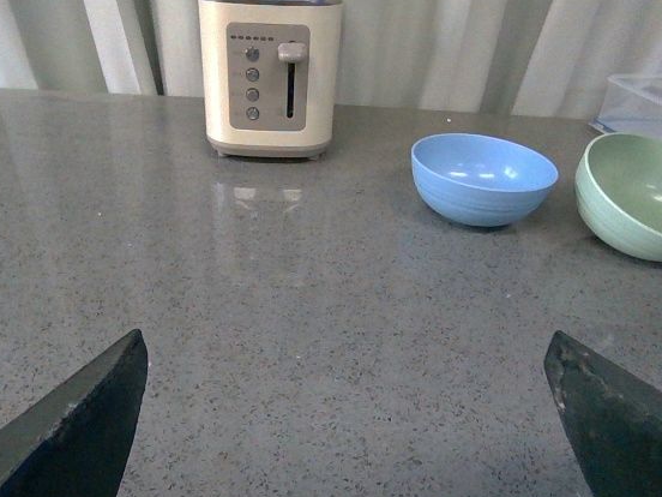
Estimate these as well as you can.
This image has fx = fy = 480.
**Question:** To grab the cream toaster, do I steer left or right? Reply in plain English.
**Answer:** Left, I think.

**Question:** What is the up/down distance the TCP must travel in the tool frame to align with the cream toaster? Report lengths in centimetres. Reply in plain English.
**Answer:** Around 2.2 cm up, I think.

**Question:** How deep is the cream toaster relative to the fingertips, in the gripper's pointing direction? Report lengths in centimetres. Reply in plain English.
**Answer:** The cream toaster is 44.4 cm ahead.

